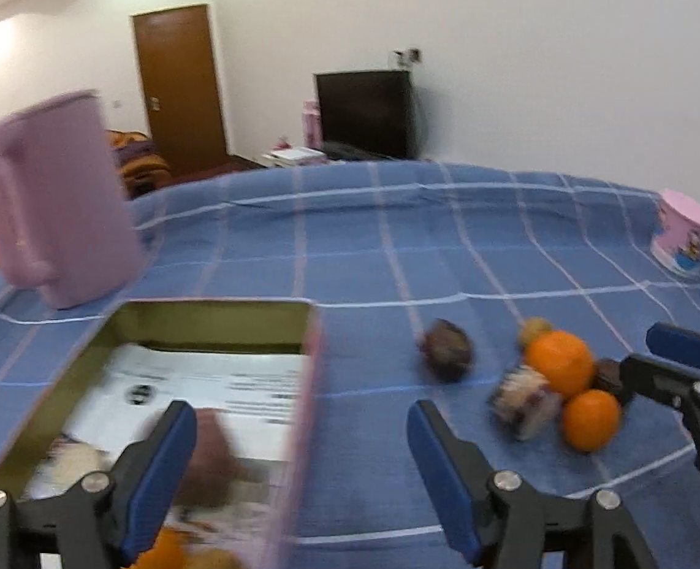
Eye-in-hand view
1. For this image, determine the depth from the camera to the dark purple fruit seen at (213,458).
Close to 5.4 in.
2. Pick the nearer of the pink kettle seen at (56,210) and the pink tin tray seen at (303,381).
I'd say the pink tin tray.
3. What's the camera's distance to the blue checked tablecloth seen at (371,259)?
Approximately 14.3 in.
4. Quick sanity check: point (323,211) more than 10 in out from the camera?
yes
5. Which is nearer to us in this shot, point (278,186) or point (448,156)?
The nearer one is point (278,186).
